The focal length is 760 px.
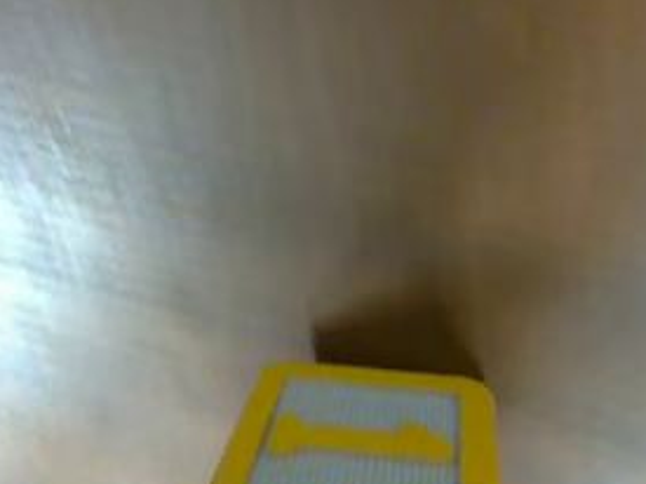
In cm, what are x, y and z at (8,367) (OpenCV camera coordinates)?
(-5.2, 2.1, 12.7)

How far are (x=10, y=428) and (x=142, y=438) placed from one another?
0.027 meters

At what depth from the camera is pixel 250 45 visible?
3.42 inches

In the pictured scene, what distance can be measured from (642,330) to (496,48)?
37mm

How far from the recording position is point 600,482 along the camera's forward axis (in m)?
0.099

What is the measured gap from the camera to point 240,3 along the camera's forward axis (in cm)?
8.5

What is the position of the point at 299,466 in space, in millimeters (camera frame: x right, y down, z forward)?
(-2, 23, 77)

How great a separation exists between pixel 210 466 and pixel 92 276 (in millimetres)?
36

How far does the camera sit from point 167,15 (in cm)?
8.8

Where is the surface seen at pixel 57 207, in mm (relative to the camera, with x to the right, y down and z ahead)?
(-37, -5, 107)

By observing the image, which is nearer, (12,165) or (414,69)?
(414,69)

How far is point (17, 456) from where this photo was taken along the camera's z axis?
0.453ft

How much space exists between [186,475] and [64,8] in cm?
7.5

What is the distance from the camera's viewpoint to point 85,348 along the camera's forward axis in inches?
4.68

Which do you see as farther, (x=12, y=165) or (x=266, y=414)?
(x=12, y=165)

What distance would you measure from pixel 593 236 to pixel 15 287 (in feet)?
0.277

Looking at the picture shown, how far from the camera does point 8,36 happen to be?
97 millimetres

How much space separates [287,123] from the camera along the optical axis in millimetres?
90

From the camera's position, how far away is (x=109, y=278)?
110mm

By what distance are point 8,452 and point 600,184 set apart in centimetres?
11.3
